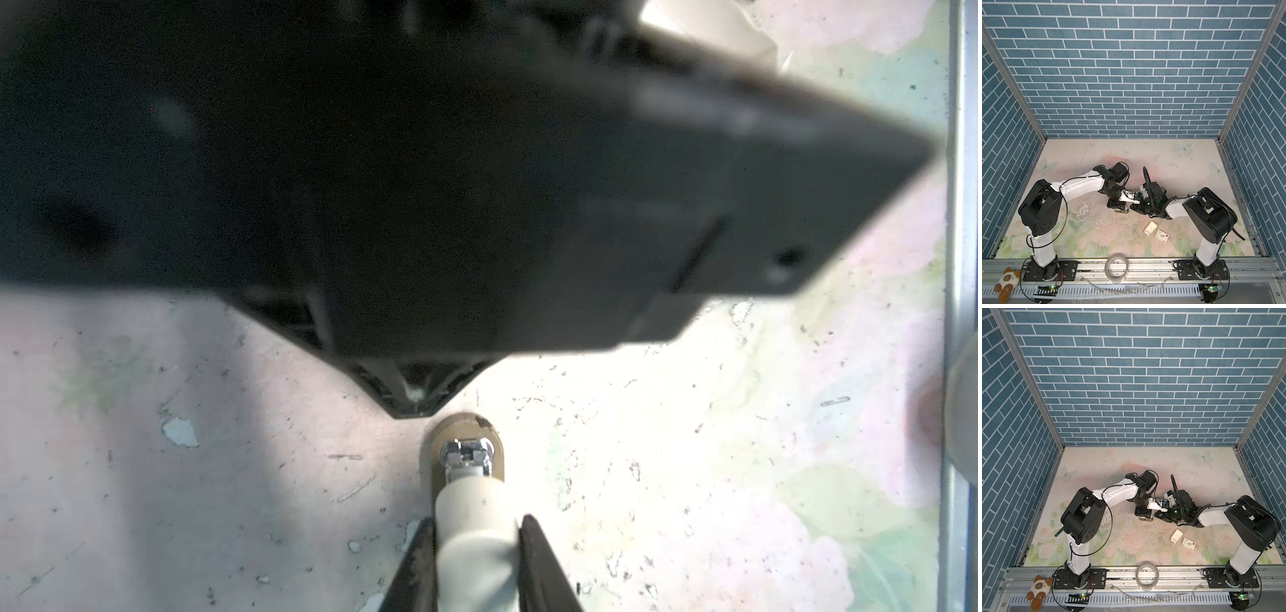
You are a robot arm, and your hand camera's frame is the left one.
In this photo, of the spot at pixel 789,399 and the stapler seen at 465,455, the more distant one is the spot at pixel 789,399.
In camera coordinates, the spot at pixel 206,356 has a depth of 12 cm.
A straight line from the spot at pixel 182,587 to the spot at pixel 864,424 would be 28 cm long.
